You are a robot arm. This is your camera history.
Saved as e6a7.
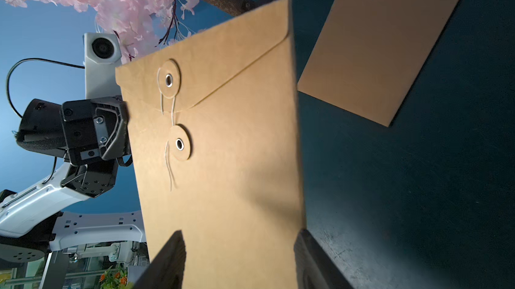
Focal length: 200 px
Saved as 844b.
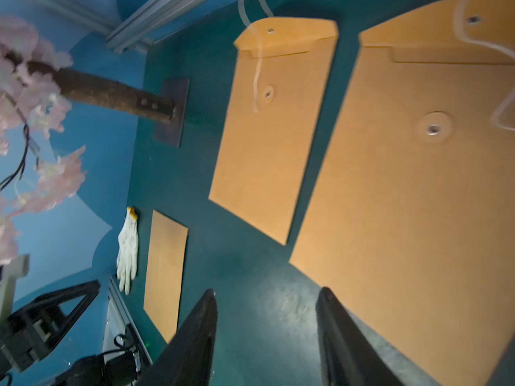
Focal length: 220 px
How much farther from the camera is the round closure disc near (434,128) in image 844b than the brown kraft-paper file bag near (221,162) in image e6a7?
0.055 metres
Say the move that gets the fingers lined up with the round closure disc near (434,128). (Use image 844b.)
right by 0.140 metres / up by 0.043 metres
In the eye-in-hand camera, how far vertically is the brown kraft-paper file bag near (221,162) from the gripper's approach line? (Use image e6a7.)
up by 0.015 metres
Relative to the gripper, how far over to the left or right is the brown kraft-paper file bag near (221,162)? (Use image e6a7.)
left by 0.010 metres
